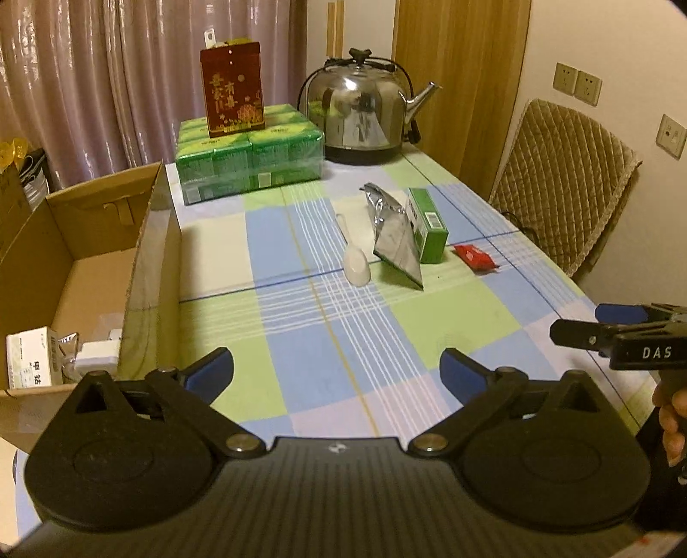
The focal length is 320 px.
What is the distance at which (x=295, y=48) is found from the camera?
1242 millimetres

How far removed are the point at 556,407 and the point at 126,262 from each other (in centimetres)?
51.6

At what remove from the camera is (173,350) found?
0.291m

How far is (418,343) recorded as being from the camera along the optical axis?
341 mm

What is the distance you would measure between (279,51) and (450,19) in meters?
0.909

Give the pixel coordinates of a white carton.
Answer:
(30, 361)

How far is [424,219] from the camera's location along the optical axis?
0.421m

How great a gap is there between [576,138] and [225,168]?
906mm

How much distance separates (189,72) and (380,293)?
1.455m

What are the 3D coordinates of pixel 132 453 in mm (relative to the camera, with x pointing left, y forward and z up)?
(42, 48, -37)

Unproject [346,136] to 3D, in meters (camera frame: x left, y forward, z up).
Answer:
(-0.020, 0.635, 0.289)

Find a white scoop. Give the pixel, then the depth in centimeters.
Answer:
(354, 258), 41.7 centimeters

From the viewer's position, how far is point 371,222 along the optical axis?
1.633 feet

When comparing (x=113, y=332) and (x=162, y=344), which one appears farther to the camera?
(x=113, y=332)

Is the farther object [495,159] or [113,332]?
[495,159]

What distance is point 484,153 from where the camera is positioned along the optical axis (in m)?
0.987

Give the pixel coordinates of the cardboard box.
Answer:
[92,241]

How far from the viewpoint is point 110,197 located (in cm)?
36.6

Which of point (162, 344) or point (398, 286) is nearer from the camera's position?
point (162, 344)

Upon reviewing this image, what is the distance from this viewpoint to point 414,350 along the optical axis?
33.3cm
